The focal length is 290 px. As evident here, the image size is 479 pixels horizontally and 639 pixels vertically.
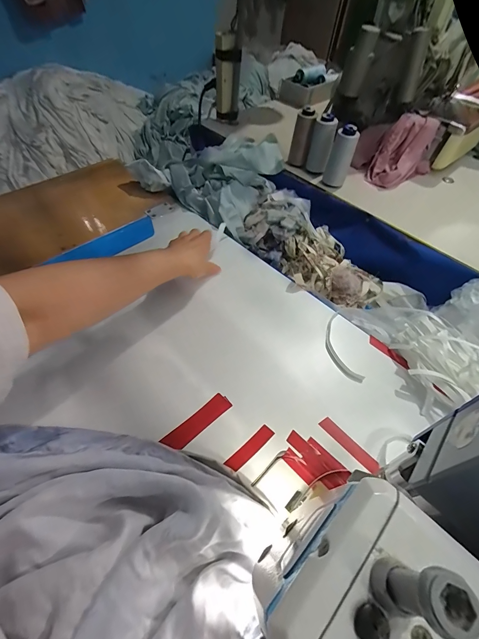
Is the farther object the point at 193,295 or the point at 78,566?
the point at 193,295

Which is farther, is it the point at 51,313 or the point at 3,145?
the point at 3,145

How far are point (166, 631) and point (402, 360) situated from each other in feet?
1.415

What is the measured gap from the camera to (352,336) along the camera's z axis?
46.7cm

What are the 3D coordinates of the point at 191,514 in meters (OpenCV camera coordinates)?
(-0.046, 0.188, 0.270)

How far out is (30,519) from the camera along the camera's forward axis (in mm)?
268

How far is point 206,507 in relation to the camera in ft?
0.841

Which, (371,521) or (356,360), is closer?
(371,521)

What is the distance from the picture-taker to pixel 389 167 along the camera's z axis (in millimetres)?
671

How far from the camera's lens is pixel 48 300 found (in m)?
0.275

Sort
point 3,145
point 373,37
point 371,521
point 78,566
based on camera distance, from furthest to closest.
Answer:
point 3,145
point 373,37
point 78,566
point 371,521

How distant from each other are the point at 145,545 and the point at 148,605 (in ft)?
0.178

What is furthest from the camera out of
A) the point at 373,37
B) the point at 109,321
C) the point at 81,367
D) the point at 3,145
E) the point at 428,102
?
the point at 3,145

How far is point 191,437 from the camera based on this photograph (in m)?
0.358

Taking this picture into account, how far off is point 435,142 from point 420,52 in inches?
6.78

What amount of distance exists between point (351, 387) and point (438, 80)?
0.697 m

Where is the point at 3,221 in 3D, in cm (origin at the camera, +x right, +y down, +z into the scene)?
(-54.8, -22.8, 66.2)

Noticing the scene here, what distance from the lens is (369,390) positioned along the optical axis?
411 millimetres

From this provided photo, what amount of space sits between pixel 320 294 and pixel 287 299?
0.316 feet

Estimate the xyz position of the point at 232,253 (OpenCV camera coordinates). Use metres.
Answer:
(-0.014, -0.125, 0.545)

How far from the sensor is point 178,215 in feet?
2.104

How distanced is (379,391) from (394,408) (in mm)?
29

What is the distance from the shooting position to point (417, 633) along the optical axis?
4.23 inches
